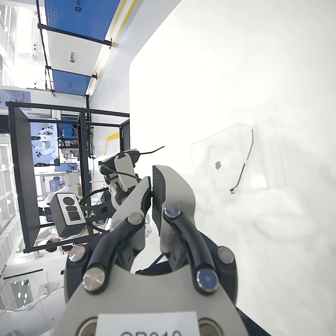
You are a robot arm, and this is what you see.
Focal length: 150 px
What is the depth value of the spot at (300,220)?
(1) 18.6 centimetres
(2) 5.4 centimetres
(3) 34.5 centimetres
(4) 10.0 centimetres
1
Of the spot at (165,122) and the spot at (9,220), which is a longer way from the camera?
(1) the spot at (9,220)
(2) the spot at (165,122)
1
Distance of the spot at (17,257) from the lens?
(1) 369.3 centimetres
(2) 1239.2 centimetres
(3) 676.5 centimetres
1
Distance of the spot at (258,148) from the lens?
(1) 48.3 centimetres
(2) 22.2 centimetres
(3) 105.0 centimetres
(4) 228.3 centimetres
2
For this image, determine the depth of the spot at (190,241).
(1) 7.4 centimetres
(2) 15.0 centimetres
1
I'm wondering how far the spot at (258,148) is from the spot at (17,257).
(1) 1007.3 centimetres
(2) 358.7 centimetres
(3) 601.1 centimetres
(4) 214.0 centimetres
3
